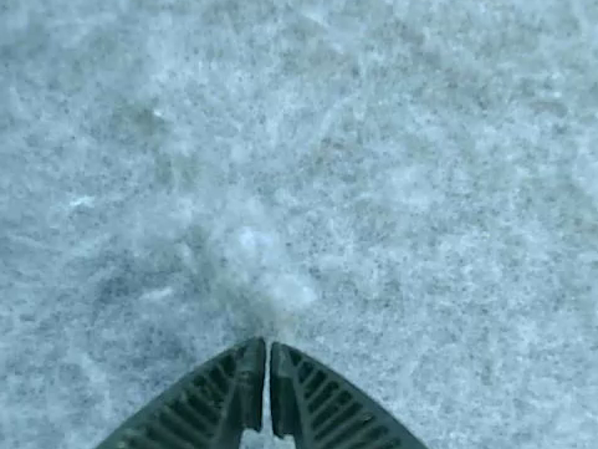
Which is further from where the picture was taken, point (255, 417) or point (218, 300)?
point (218, 300)

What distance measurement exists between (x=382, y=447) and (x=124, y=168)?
0.298 feet

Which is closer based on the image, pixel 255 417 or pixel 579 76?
pixel 255 417

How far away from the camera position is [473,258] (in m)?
0.138

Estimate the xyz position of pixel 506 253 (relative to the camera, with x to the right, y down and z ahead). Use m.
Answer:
(0.051, 0.007, 0.138)

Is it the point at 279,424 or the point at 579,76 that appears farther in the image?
the point at 579,76

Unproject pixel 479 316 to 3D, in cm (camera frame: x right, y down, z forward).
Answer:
(4.4, 2.2, 13.5)

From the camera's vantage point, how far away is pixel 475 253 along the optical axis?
138 millimetres

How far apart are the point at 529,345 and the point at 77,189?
0.116m

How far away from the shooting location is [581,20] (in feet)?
0.492

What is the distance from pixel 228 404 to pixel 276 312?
37mm

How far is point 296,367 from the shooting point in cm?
11.3

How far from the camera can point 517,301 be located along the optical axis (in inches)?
5.35

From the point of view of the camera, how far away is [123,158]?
0.462 ft

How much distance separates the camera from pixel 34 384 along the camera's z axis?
130 mm

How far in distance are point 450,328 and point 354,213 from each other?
3.7cm

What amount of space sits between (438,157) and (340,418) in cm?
7.3

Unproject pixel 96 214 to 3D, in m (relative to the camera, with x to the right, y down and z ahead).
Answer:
(-0.049, -0.002, 0.138)

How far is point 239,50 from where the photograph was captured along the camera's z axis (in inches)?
5.76

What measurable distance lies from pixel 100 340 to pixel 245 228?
4.3cm

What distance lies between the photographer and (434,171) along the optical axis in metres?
0.142
